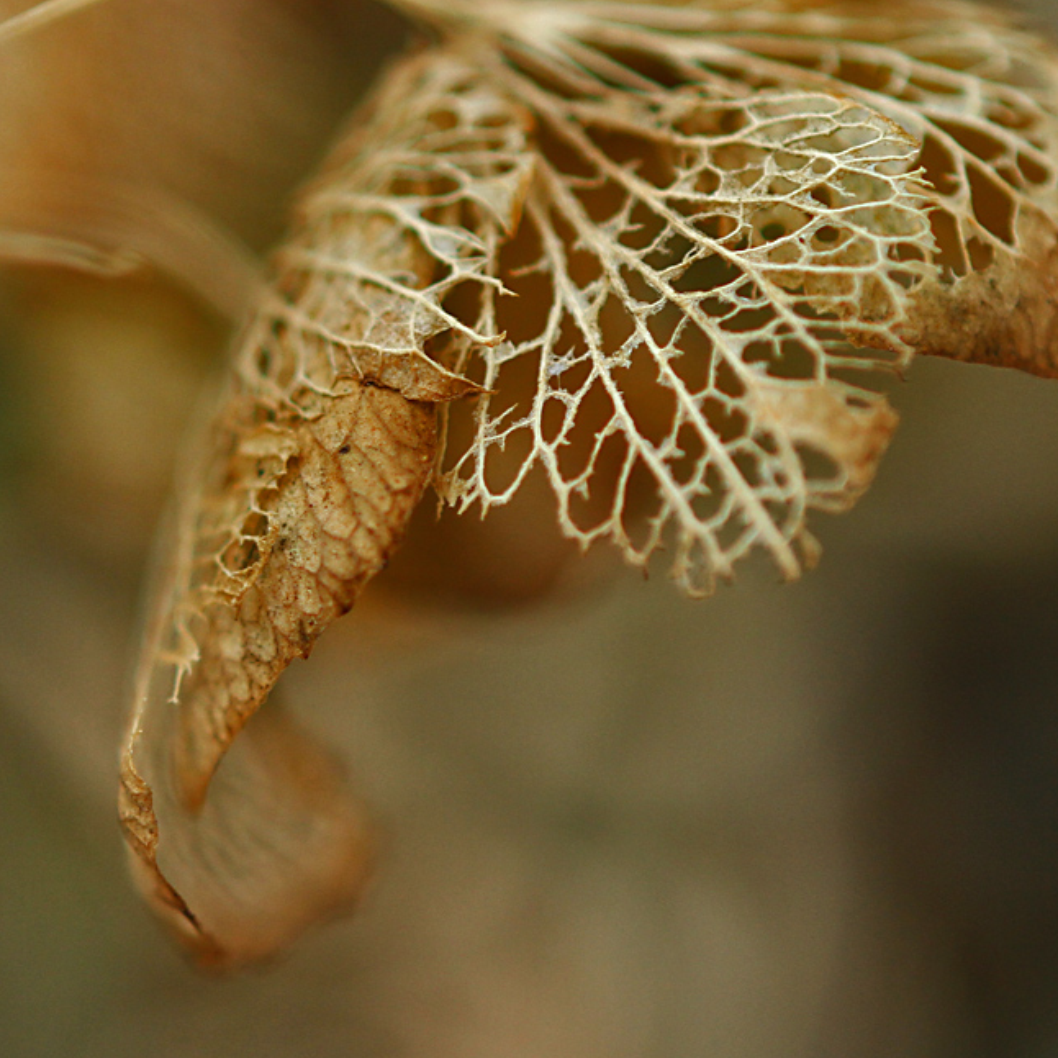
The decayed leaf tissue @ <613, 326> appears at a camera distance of 1.2 in.
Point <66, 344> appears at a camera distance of 1.8 in.
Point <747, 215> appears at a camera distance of 1.2 in.
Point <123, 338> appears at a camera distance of 1.7 in.
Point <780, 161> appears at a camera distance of 1.2 in.
